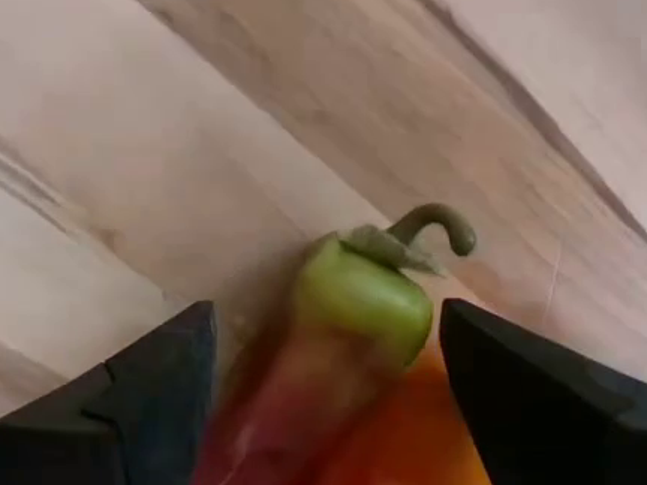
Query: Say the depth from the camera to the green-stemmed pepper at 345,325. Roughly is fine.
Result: 10 centimeters
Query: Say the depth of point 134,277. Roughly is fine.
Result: 12 centimeters
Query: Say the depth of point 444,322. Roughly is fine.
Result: 11 centimeters
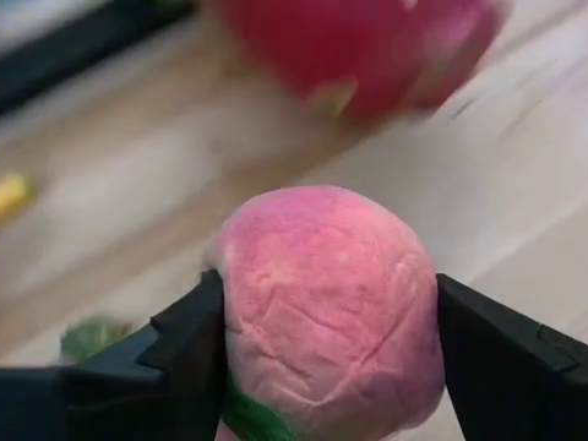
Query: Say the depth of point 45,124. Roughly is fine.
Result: 19 centimeters
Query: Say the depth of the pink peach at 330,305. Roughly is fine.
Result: 9 centimeters
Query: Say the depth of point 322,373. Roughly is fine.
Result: 8 centimeters
